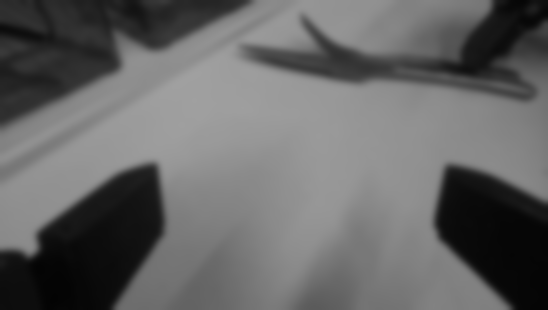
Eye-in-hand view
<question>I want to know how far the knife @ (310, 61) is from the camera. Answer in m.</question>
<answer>About 0.208 m from the camera.</answer>
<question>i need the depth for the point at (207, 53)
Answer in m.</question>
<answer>Roughly 0.210 m.</answer>
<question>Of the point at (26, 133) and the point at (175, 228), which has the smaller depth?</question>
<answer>It's the point at (175, 228).</answer>
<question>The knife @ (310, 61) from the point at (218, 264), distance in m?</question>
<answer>My estimate is 0.154 m.</answer>
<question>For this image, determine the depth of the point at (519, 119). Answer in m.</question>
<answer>The point at (519, 119) sits about 0.203 m away.</answer>
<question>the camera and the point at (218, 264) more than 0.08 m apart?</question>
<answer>Yes</answer>
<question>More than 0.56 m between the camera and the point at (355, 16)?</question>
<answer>No</answer>
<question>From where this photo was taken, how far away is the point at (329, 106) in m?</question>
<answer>It's about 0.189 m away.</answer>
